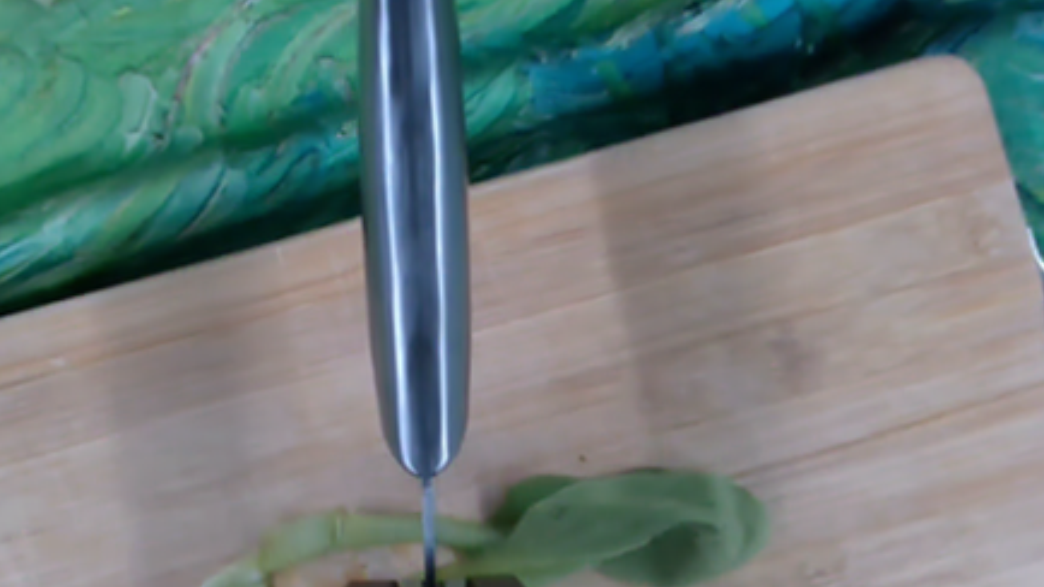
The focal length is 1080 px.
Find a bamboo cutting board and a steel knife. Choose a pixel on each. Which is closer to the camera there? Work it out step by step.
Bamboo cutting board: at (819, 292), depth ~ 29.1 cm
Steel knife: at (417, 172), depth ~ 16.3 cm
Compare the depths: 16.3 < 29.1
Closer to the camera: steel knife
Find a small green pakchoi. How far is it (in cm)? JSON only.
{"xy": [624, 528], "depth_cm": 27.4}
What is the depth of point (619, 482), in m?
0.281
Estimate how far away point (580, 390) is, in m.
0.290
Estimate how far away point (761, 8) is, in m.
0.281
